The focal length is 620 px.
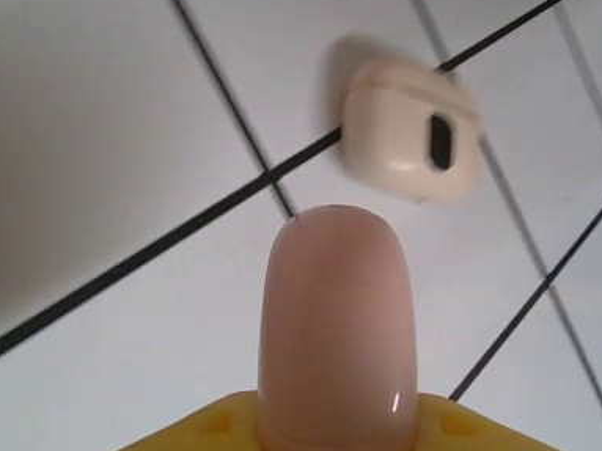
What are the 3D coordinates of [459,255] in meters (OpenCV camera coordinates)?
(0.059, 0.011, 0.230)

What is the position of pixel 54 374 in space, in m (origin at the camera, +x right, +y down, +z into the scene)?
(-0.056, 0.034, 0.143)

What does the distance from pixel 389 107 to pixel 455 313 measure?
8.2cm

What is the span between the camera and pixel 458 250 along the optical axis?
230mm

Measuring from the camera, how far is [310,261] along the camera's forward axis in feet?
0.26

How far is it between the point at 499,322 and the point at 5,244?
0.576ft

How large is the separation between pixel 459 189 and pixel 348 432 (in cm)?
14.6

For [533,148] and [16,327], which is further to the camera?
[533,148]

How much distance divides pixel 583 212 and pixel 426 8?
123 millimetres

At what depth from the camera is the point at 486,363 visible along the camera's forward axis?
9.10 inches

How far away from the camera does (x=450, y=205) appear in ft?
0.76

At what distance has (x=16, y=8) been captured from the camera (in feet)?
0.49

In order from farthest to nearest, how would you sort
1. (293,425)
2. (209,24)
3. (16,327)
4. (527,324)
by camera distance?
(527,324)
(209,24)
(16,327)
(293,425)

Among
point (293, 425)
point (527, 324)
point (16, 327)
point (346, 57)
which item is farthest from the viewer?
point (527, 324)

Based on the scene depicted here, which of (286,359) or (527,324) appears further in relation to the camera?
(527,324)

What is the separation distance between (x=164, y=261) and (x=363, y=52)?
0.344 ft

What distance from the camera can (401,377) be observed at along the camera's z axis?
75 millimetres

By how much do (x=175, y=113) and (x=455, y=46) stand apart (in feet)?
0.42

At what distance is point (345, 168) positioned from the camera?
0.667ft

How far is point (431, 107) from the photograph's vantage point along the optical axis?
0.20 metres

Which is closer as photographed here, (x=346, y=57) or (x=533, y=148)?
(x=346, y=57)

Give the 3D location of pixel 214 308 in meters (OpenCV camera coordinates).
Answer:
(-0.023, 0.022, 0.169)

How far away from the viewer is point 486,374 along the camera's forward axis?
23.0cm
